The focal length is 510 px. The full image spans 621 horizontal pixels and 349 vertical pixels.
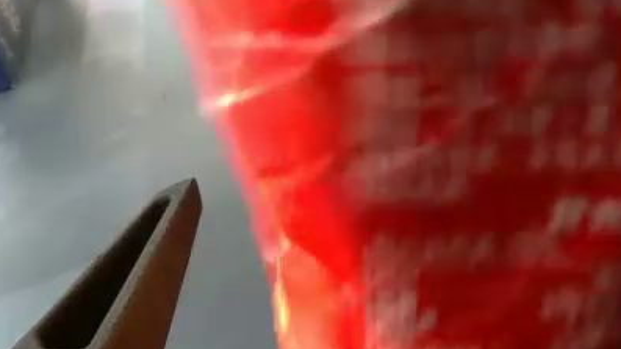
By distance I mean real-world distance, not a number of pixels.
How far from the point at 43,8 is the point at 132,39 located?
0.326 feet

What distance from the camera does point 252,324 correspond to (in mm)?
195

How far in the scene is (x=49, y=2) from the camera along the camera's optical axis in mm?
420

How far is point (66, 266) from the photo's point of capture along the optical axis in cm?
22.7

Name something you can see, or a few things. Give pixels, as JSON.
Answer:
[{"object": "red can", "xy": [491, 197]}]

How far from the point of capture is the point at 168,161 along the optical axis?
269 mm

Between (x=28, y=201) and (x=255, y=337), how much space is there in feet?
0.47

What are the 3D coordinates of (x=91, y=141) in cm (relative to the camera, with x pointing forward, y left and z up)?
(28.8, 11.6, 1.7)

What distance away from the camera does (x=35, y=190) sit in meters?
0.26

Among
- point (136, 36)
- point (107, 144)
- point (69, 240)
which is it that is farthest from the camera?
point (136, 36)

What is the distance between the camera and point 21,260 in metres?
0.23

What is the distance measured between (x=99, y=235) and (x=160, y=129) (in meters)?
0.07

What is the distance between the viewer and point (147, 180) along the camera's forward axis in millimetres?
260

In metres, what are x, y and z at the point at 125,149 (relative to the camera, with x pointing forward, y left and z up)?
(0.280, 0.096, 0.012)

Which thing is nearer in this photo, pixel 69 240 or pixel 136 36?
pixel 69 240

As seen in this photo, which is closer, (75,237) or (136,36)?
(75,237)

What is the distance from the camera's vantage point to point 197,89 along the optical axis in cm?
31.3

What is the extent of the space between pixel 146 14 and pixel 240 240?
23.2 cm
